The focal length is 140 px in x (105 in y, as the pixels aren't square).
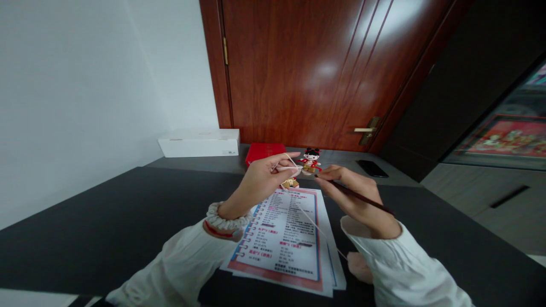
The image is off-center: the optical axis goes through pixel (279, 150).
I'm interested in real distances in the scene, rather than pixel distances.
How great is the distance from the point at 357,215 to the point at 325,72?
32.47 inches

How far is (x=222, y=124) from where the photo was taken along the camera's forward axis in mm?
861

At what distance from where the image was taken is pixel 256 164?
0.205m

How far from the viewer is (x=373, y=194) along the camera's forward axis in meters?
0.153

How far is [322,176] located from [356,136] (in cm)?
83.6

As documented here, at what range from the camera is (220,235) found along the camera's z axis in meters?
0.188

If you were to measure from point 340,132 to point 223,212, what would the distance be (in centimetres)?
87.6

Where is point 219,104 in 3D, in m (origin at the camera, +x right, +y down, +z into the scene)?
(-0.352, -0.359, 0.791)

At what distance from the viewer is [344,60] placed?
2.139ft

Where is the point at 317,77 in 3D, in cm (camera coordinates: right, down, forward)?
(19.3, -50.8, 70.0)

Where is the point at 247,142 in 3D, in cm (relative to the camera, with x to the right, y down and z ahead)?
(-23.0, -7.7, 95.7)

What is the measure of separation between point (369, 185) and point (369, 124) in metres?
0.840

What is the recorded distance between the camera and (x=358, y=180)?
156 mm

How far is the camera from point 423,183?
62.9 centimetres

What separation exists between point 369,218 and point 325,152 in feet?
2.599

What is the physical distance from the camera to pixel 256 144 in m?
0.679

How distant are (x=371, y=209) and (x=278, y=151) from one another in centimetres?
54.3

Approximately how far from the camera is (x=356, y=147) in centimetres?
92.9

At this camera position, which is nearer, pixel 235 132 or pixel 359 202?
pixel 359 202
